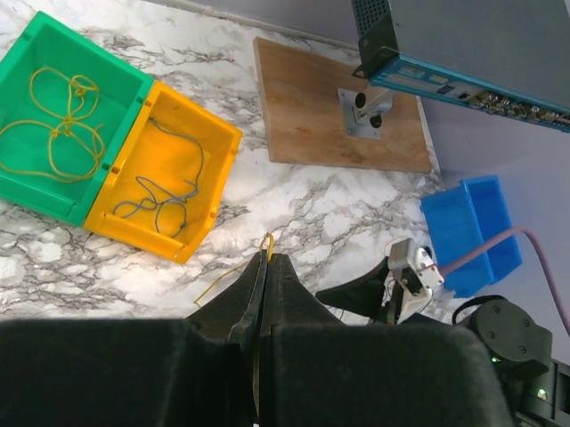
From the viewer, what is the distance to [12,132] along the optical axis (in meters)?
0.37

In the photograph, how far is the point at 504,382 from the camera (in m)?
0.34

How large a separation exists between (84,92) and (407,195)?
2.030 ft

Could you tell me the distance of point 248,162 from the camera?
0.54m

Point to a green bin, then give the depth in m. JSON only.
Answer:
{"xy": [115, 67], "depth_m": 0.380}

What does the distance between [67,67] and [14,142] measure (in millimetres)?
103

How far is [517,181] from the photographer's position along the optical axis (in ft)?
2.46

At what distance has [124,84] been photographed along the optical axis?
0.41 m

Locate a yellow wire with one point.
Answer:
(271, 244)

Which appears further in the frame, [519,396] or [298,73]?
[298,73]

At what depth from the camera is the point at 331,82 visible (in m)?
0.67

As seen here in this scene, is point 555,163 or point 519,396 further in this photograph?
point 555,163

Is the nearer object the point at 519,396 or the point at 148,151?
the point at 519,396

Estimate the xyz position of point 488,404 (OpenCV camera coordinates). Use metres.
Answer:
(0.017, 0.016, 0.029)

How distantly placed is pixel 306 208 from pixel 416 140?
374mm

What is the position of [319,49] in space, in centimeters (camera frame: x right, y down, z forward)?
(6.4, -33.8, 69.6)

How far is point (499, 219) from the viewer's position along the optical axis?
2.543ft

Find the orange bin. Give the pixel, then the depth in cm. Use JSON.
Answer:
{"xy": [218, 134], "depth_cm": 45.1}

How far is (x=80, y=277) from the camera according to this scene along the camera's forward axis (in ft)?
1.26

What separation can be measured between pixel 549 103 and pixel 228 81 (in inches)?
17.62
